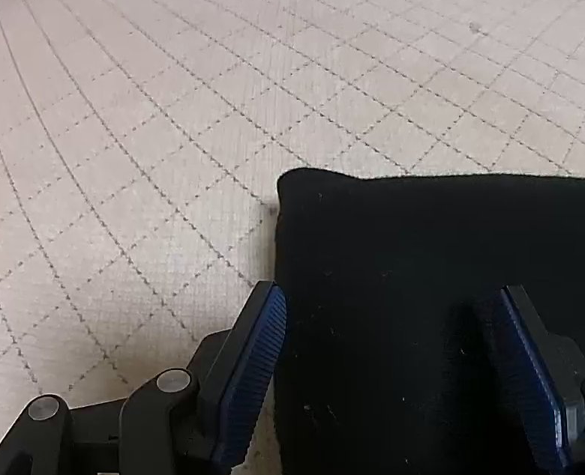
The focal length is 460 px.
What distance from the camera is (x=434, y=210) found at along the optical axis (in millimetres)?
146

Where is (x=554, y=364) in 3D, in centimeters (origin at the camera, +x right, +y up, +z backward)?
(5.1, -2.7, -7.9)

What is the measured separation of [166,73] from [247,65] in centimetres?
5.5

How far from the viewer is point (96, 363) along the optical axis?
0.168m

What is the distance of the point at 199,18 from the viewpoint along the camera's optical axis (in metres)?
0.331

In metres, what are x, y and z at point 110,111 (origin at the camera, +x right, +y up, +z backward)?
(-0.114, 0.073, -0.262)

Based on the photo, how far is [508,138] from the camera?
24.3 cm

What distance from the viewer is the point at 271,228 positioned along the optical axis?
8.24 inches

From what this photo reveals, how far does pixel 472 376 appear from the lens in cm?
11.9

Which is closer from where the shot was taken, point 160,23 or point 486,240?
point 486,240

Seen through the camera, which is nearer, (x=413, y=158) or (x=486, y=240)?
(x=486, y=240)

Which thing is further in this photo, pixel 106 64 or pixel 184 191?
pixel 106 64

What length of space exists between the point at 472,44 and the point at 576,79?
86 millimetres

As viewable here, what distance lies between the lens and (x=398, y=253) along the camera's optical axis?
0.141 meters

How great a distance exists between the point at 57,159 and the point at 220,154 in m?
0.098

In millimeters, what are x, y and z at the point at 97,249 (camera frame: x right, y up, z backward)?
(-91, -7, -202)

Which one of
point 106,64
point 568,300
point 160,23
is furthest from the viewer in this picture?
point 160,23

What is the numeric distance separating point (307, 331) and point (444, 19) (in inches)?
12.10

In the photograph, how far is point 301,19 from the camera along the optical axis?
0.327m

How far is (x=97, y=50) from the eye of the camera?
306mm

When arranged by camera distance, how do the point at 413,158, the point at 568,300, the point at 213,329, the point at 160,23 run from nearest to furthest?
the point at 568,300, the point at 213,329, the point at 413,158, the point at 160,23

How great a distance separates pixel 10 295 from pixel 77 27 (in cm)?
25.4

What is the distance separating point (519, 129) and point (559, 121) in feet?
0.114
